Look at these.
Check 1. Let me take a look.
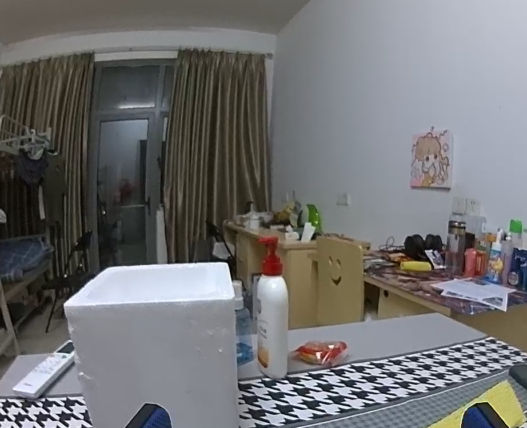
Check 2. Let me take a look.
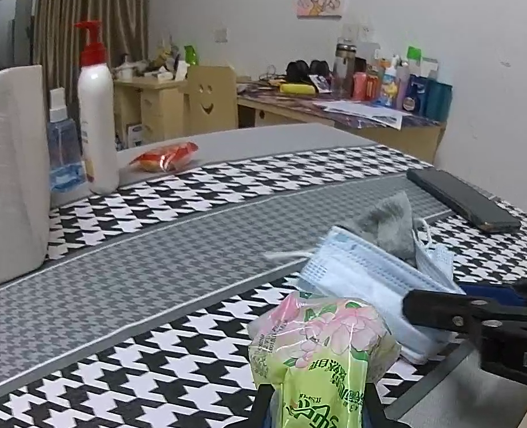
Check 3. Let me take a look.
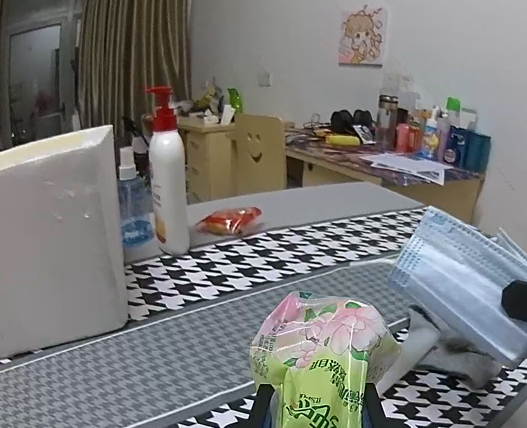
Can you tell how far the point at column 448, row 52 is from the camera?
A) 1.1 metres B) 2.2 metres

A) 1.1 metres

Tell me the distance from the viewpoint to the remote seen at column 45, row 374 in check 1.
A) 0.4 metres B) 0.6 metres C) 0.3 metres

A) 0.4 metres

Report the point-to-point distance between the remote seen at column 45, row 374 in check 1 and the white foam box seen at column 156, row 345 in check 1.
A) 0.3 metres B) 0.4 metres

A) 0.3 metres

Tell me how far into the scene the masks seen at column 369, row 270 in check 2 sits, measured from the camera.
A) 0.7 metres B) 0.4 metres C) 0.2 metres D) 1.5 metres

C) 0.2 metres

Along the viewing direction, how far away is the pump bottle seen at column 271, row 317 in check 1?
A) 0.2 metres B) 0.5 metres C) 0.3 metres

B) 0.5 metres

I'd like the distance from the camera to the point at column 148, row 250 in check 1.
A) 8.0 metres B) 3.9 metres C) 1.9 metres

B) 3.9 metres

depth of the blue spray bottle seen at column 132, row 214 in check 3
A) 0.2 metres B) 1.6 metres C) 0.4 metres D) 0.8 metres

C) 0.4 metres

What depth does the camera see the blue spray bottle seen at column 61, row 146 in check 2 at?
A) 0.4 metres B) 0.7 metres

A) 0.4 metres

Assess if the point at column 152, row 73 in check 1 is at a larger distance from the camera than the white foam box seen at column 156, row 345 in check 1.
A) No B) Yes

B) Yes

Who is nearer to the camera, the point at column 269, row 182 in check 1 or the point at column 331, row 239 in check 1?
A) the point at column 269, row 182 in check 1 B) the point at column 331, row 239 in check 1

B) the point at column 331, row 239 in check 1

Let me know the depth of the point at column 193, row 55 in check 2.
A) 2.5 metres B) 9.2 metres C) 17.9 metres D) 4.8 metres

A) 2.5 metres

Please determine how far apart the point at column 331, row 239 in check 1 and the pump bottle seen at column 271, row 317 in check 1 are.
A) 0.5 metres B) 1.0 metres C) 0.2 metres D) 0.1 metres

B) 1.0 metres

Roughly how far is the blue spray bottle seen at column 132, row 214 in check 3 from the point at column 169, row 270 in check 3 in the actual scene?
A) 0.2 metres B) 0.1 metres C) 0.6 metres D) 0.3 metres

B) 0.1 metres

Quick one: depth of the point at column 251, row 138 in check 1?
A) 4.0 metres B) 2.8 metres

A) 4.0 metres

